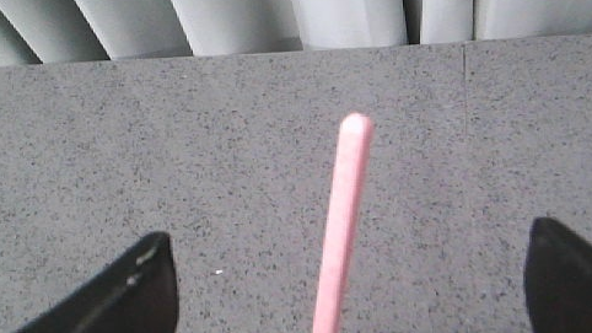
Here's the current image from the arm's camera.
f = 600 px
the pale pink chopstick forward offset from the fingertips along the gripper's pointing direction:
43mm
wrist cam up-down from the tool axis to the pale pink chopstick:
up 8mm
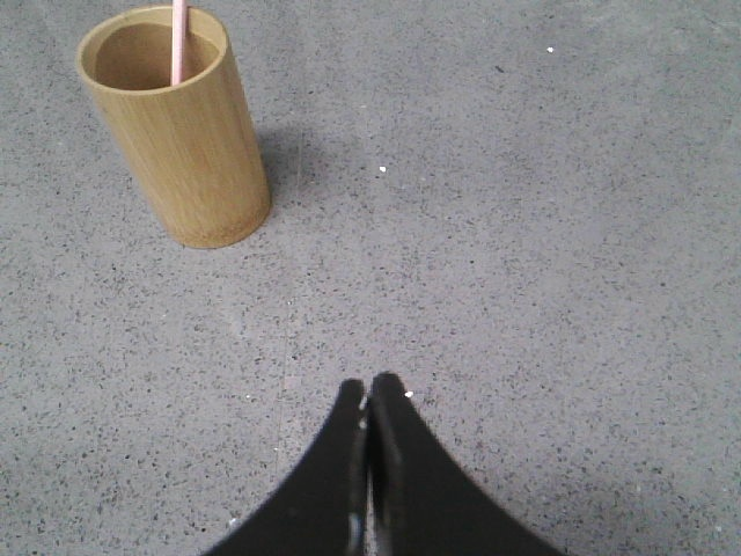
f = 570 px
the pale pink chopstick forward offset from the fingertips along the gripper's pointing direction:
251mm
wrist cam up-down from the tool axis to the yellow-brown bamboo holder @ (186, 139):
up 26mm
